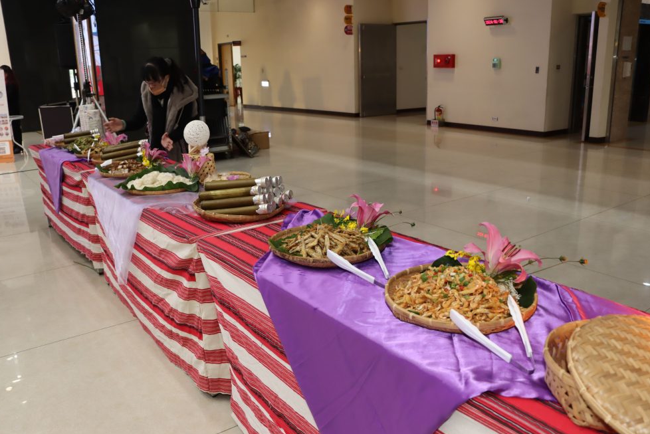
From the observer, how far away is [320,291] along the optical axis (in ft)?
5.31

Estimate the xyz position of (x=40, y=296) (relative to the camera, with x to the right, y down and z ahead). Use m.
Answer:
(-1.90, 0.53, 3.60)

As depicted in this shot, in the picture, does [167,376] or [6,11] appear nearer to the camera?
[167,376]

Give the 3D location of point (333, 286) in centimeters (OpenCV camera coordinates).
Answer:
(3, 21, 165)

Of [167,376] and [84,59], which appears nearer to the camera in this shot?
[167,376]

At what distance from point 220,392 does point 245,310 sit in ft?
2.16

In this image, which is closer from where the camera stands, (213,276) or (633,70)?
(213,276)

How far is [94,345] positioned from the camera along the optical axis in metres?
2.93

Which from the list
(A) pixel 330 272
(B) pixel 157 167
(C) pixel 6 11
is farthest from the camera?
(C) pixel 6 11

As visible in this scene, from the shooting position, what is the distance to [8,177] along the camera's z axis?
7.89 meters

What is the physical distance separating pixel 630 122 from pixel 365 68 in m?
6.49

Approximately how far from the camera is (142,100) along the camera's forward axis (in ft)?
14.1

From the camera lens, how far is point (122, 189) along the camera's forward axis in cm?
304

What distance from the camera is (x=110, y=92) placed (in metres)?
8.74

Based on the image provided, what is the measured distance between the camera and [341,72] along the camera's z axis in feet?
47.7

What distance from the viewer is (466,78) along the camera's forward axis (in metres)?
11.3

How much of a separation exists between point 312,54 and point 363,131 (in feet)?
15.6

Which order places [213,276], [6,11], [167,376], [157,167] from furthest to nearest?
[6,11] → [157,167] → [167,376] → [213,276]

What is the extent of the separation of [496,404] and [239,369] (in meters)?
1.25

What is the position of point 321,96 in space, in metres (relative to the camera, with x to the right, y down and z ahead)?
(-0.11, -3.46, 15.49)

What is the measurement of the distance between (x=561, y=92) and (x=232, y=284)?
386 inches

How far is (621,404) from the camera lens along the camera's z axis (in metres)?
0.95

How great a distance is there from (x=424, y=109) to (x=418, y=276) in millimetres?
15208
